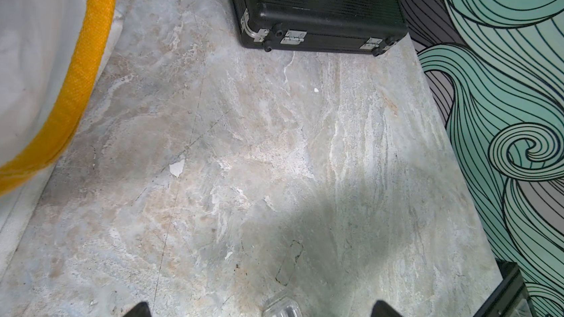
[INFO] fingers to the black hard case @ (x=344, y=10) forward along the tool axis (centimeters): 33.8
